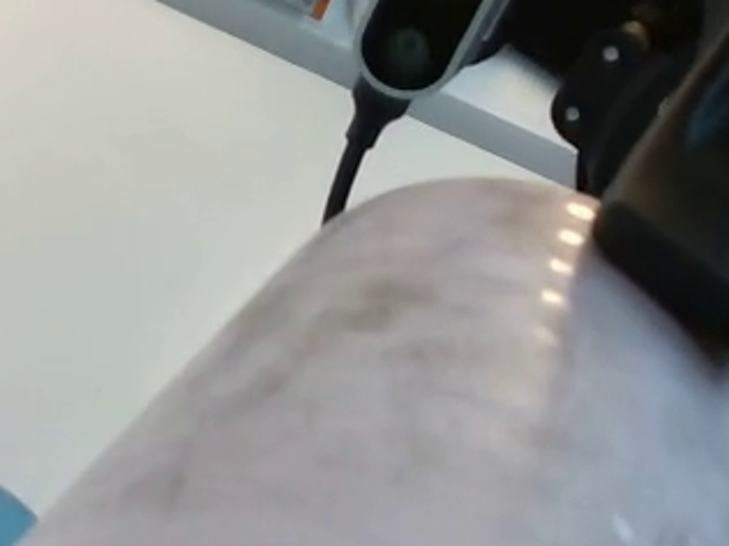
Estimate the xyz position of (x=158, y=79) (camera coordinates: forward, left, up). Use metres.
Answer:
(0.942, 0.139, 0.130)

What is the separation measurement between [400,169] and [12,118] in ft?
0.995

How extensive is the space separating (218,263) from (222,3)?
0.489 m

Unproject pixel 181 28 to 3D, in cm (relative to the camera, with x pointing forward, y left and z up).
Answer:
(104.7, 13.6, 18.1)

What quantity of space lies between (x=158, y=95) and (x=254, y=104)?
0.081 metres

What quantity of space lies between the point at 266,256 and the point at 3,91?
0.624 ft

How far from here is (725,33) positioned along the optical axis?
190mm

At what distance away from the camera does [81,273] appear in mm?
683

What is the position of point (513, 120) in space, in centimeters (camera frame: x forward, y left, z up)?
(110.0, -11.4, 11.7)

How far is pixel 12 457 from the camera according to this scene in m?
0.534

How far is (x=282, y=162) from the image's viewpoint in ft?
2.973

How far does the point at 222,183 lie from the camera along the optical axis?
84.4 centimetres

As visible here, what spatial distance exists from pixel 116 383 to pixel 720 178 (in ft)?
1.535

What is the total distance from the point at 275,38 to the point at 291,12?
0.112ft

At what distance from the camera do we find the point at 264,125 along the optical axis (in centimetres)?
94.8

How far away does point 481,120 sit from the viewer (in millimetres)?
1101

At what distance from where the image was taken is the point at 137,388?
0.617 m

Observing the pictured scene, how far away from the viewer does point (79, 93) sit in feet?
2.845
